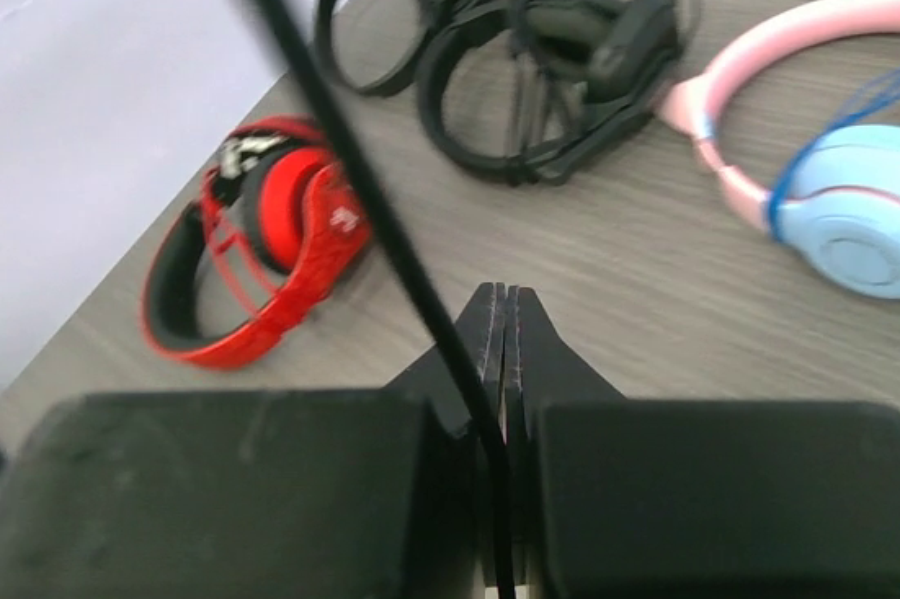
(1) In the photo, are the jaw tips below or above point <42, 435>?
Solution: above
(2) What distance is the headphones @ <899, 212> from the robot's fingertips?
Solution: 8.0 inches
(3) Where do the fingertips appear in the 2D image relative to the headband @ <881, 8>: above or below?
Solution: below
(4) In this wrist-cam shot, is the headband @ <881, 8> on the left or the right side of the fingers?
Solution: right
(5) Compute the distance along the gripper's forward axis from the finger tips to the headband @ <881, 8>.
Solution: 10.6 inches
